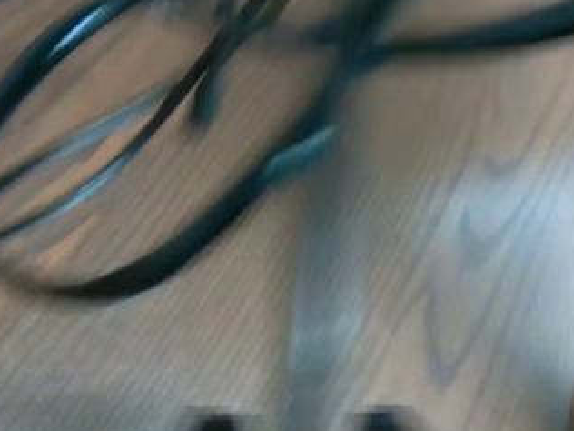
**Of the two, the spot at pixel column 436, row 39 and the spot at pixel column 220, row 130, which is closest to the camera? Tell me briefly.**
It's the spot at pixel column 220, row 130.

**Find the distance between the spot at pixel column 529, row 113 and the camera. Roughly is fine. Tell me briefly.**
Depth: 20 in.

**How far is the spot at pixel column 19, row 375 from where the picture was taken? Roughly is fine. Tell me briefly.**
Approximately 9 in.

